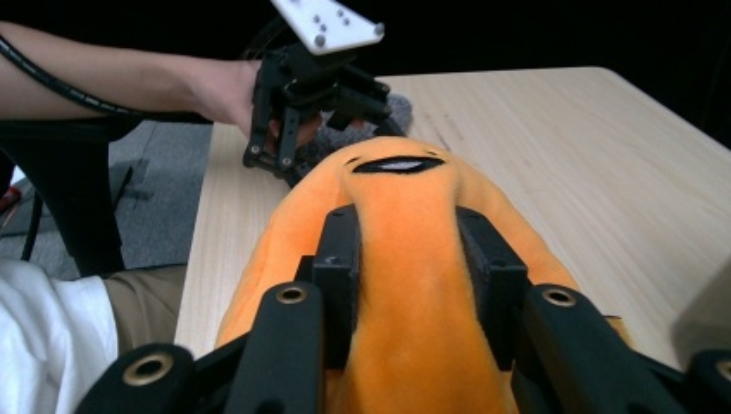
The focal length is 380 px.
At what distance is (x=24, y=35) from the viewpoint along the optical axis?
1.011 ft

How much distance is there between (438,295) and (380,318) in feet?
0.046

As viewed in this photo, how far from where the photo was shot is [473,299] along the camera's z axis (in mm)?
84

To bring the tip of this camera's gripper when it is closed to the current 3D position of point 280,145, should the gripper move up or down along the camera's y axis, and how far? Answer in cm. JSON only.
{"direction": "up", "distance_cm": 5.0}

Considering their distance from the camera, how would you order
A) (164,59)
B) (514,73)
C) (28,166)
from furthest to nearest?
(514,73) → (28,166) → (164,59)

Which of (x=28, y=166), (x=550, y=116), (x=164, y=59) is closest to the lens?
(x=164, y=59)

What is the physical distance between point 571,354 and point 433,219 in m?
0.045

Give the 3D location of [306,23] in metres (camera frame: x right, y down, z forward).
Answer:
(-0.038, -0.118, 0.240)

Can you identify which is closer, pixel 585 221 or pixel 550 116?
pixel 585 221

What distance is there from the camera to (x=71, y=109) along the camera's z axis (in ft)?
1.094

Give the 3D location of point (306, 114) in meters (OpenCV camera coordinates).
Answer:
(-0.045, -0.070, 0.285)

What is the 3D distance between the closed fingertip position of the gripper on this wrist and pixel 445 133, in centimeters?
35.7

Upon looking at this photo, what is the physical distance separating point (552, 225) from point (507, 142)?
0.132 metres

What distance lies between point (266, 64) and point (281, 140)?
0.059 meters

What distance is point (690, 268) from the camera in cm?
31.3

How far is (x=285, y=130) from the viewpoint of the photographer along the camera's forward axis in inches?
10.53

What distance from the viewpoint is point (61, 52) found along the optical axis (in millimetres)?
308

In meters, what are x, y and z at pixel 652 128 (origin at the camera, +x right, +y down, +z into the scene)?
(0.366, -0.100, 0.474)

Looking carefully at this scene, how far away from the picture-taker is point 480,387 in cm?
7.8

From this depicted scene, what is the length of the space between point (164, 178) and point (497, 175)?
1.308 metres

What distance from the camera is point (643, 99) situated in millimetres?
529

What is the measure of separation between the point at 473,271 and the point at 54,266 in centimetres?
135.2

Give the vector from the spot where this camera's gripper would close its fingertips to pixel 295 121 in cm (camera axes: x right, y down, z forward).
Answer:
(-6.0, -6.9, 16.2)

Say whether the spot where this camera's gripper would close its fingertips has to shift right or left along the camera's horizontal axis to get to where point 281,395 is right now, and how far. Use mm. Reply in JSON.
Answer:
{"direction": "left", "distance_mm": 20}

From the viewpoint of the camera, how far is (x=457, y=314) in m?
0.082

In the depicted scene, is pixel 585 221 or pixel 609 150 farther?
pixel 609 150

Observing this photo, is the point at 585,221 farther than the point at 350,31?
Yes
